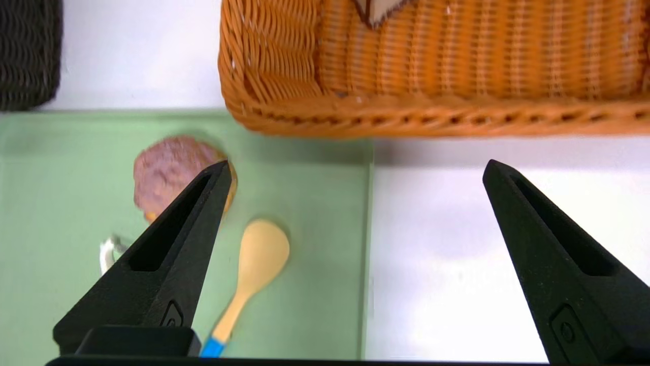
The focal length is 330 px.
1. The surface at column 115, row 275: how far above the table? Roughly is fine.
About 198 mm
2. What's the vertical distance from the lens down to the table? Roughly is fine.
About 259 mm
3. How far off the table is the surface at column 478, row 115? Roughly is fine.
About 92 mm
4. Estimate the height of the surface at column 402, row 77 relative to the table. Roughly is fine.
About 17 mm
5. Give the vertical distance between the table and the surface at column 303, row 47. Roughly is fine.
About 29 mm
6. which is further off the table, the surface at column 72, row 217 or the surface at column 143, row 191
The surface at column 143, row 191
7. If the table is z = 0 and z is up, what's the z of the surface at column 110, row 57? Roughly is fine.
About 0 mm
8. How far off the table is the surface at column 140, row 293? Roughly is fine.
About 200 mm
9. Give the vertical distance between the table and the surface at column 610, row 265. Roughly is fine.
About 173 mm
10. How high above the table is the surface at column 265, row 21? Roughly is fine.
About 68 mm
